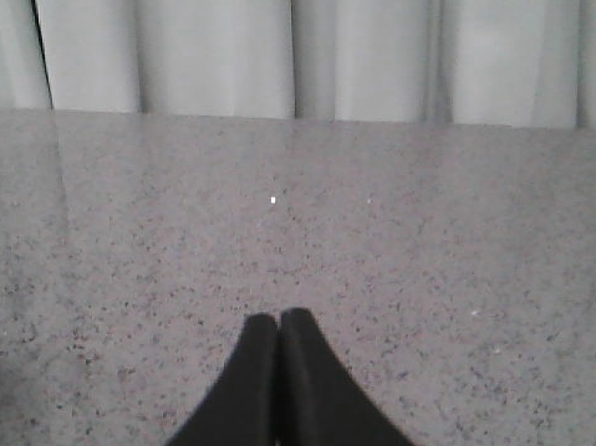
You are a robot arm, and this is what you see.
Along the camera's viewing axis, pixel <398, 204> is 47 cm out.
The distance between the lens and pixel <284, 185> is 49 cm.
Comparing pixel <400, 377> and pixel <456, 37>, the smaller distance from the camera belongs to pixel <400, 377>.
